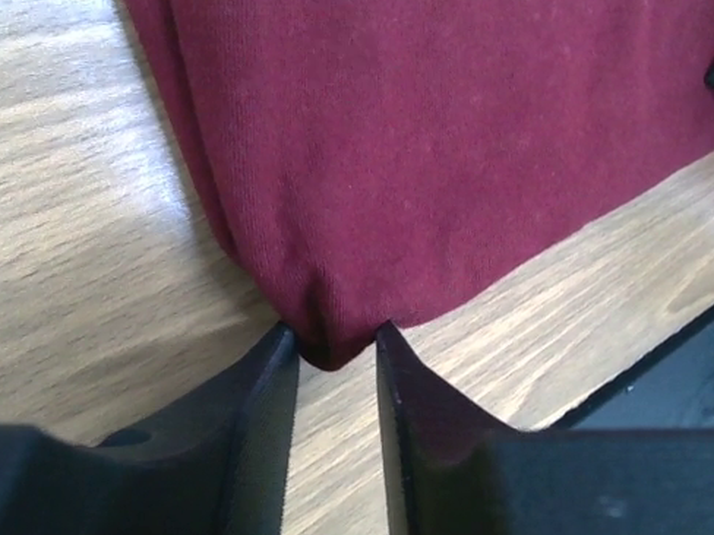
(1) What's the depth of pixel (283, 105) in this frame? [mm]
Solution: Around 121 mm
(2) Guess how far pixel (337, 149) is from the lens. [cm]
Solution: Around 13.2 cm
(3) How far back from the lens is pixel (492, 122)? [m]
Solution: Around 0.160 m
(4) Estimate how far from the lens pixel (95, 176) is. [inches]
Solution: Around 4.5 in
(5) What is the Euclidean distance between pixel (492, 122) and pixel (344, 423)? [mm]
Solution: Around 98 mm
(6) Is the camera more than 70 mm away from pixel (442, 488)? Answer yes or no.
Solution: No
